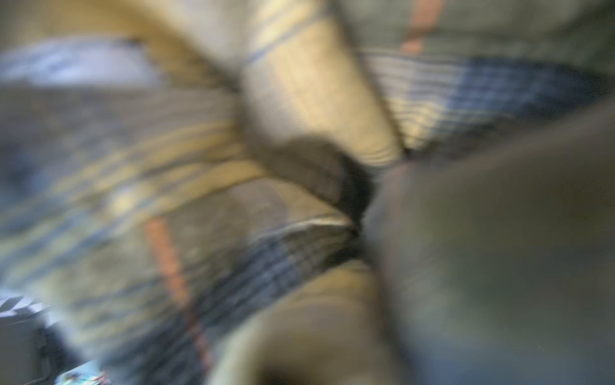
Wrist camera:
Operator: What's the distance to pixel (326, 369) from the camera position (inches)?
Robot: 3 inches.
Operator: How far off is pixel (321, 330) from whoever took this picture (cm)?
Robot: 8 centimetres.
